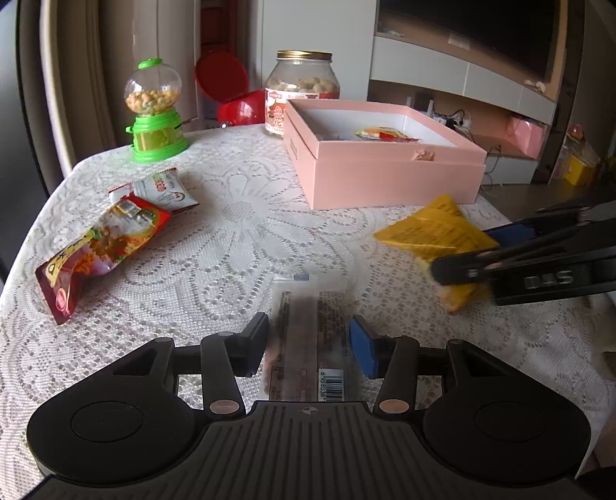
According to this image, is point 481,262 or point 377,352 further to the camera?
point 481,262

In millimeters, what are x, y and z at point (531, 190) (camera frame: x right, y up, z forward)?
(1769, 497, 1738)

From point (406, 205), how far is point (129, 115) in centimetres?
81.8

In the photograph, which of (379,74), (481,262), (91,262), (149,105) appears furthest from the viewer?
(379,74)

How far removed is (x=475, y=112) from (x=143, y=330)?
2152mm

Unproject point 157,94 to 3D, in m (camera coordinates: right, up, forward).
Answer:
(-0.202, 0.212, 0.303)

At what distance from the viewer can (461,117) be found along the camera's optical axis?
157.5 cm

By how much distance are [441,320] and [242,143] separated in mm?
349

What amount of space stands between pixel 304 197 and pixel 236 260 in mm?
107

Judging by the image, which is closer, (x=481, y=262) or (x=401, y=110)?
(x=481, y=262)

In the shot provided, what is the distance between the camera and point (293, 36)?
2.633ft

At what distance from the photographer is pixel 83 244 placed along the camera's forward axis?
17.8cm

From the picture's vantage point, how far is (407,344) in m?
0.093

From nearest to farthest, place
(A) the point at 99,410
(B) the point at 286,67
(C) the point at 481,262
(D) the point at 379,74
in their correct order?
(A) the point at 99,410
(C) the point at 481,262
(B) the point at 286,67
(D) the point at 379,74

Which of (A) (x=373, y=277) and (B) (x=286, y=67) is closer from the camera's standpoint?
(A) (x=373, y=277)

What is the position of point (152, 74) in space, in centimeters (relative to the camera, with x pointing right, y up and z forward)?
(-21.1, 24.2, 29.1)

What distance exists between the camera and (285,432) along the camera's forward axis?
0.053 m

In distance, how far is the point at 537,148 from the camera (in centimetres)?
156.8

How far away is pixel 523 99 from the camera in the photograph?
4.084 ft

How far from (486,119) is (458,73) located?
780mm

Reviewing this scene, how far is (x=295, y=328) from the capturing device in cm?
15.4

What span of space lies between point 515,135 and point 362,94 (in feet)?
4.921

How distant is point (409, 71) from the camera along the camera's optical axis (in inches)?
39.80
